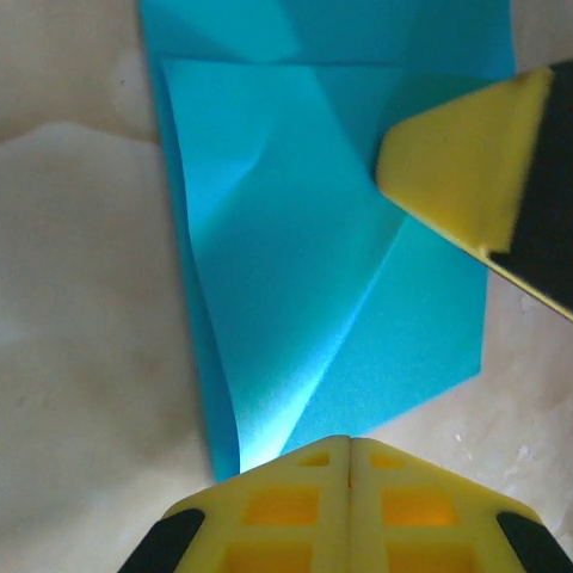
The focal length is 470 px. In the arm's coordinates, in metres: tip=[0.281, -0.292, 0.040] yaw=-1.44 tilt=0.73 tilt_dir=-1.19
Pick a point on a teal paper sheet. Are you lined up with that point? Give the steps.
Teal paper sheet: pixel (337, 313)
Where the gripper would land if lowered vertically: (283, 412)
Gap right in the picture ~ 0.016 m
Gap up in the picture ~ 0.021 m
Picture right, in the arm's axes = (cos(yaw), sin(yaw)) = (cos(-1.44), sin(-1.44)) = (0.130, -0.991)
Picture up, in the arm's axes = (-sin(yaw), cos(yaw)) = (0.991, 0.130)
Move = gap right * picture right + gap up * picture up = 0.016 * (0.130, -0.991) + 0.021 * (0.991, 0.130) = (0.023, -0.013) m
Target = tip + move = (0.281, -0.292) + (0.023, -0.013) = (0.304, -0.305) m
Length of the move = sqrt(0.023**2 + (-0.013)**2) = 0.026 m
Lined up (within 0.02 m)? 0.026 >= 0.02, so no
